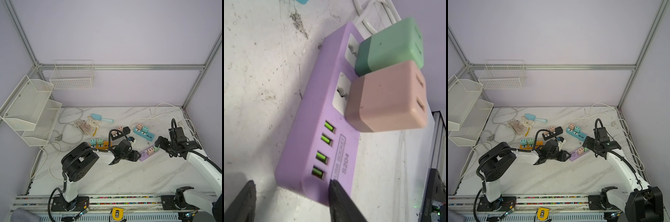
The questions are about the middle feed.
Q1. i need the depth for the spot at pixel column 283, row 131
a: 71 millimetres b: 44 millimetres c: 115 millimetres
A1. c

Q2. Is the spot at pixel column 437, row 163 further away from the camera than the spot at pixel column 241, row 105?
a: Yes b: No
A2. a

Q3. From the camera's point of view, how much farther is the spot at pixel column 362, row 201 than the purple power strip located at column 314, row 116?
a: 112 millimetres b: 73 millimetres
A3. b

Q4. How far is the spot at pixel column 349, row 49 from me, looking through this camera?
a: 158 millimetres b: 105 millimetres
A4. a

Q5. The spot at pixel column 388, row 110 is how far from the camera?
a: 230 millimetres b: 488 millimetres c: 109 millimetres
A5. c

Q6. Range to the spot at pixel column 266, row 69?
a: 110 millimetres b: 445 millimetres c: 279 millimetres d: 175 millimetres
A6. a

